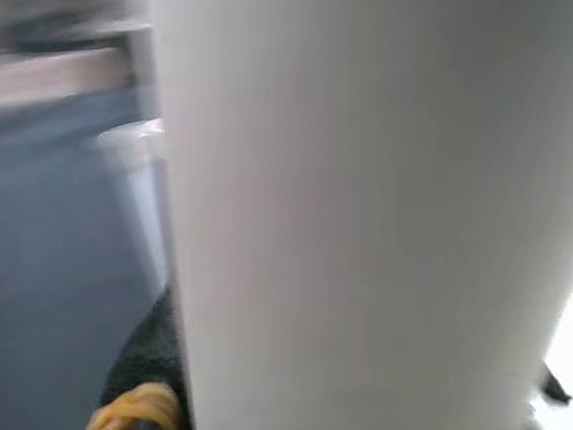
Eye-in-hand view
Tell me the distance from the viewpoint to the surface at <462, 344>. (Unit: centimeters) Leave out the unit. 5.3
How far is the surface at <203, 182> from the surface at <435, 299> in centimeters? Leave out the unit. 2.8
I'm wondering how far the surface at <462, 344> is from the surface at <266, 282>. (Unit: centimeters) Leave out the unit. 2.4
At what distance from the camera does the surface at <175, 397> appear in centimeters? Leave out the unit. 6.8
